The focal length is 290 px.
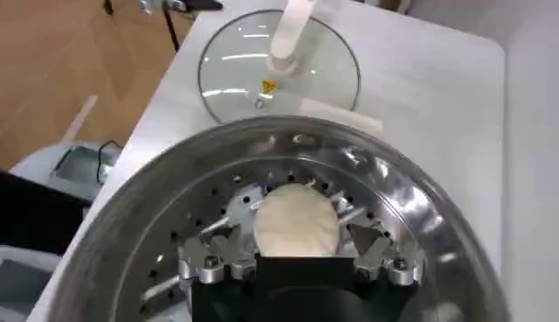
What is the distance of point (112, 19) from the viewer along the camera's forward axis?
1.520 meters

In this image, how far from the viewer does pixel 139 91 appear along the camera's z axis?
136.9cm

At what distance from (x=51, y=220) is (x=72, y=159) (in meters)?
0.309

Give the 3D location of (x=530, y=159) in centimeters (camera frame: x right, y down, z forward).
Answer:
(38.9, -1.1, 44.9)

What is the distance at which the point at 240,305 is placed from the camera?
11.2 cm

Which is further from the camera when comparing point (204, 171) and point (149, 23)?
point (149, 23)

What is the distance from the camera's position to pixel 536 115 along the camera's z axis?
460 millimetres

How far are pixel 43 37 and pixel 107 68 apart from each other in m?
0.405

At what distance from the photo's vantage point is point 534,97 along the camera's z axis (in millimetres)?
471

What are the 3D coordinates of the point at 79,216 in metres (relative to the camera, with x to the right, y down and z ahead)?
(-0.599, 0.147, 0.845)

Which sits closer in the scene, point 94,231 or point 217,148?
point 94,231

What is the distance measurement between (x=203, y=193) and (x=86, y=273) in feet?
0.342

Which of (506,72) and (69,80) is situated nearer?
(506,72)

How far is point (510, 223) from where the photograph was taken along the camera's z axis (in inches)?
17.62

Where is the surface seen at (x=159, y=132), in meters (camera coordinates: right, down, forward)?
(-0.204, -0.056, 0.476)

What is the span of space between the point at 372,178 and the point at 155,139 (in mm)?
365

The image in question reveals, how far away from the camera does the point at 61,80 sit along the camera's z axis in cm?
137.2

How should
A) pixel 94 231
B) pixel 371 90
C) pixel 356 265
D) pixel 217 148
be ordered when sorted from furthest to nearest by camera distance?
pixel 371 90 > pixel 217 148 > pixel 94 231 > pixel 356 265

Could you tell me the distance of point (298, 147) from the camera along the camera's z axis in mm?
260

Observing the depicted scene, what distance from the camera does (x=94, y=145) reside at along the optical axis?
1.017m

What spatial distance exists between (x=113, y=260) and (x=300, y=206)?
153mm

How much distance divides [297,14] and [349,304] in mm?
471

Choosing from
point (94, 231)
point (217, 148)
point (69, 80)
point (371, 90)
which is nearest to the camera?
point (94, 231)
